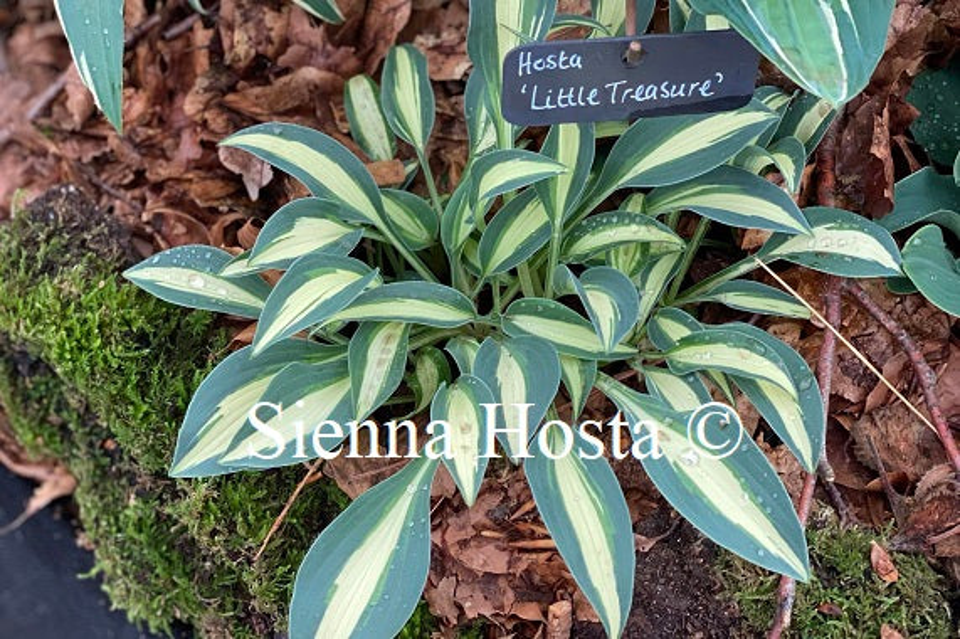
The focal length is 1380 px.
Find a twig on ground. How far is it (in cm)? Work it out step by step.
Location: (290, 505)
Edges: (254, 562), (320, 459)
Apparent size = √((320 − 254)² + (562 − 459)²) = 122 px
Physical size ≈ 5.1 cm
Depth = focal length × physical size ÷ apparent size = 1380 × 5.1 ÷ 122 = 57.7 cm
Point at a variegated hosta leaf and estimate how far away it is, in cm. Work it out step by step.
Location: (718, 485)
Edges: (601, 377), (809, 570)
Apparent size = √((809 − 601)² + (570 − 377)²) = 284 px
Physical size ≈ 10.7 cm
Depth = focal length × physical size ÷ apparent size = 1380 × 10.7 ÷ 284 = 52.0 cm
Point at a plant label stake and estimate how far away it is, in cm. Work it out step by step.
Location: (627, 78)
Edges: (503, 88), (755, 68)
Apparent size = √((755 − 503)² + (88 − 68)²) = 253 px
Physical size ≈ 9.2 cm
Depth = focal length × physical size ÷ apparent size = 1380 × 9.2 ÷ 253 = 50.2 cm
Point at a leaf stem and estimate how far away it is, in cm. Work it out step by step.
Location: (688, 256)
Edges: (668, 303), (705, 217)
Apparent size = √((705 − 668)² + (303 − 217)²) = 94 px
Physical size ≈ 4.0 cm
Depth = focal length × physical size ÷ apparent size = 1380 × 4.0 ÷ 94 = 58.7 cm
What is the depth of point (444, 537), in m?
0.565
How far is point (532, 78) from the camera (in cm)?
49.8
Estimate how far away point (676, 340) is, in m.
0.561
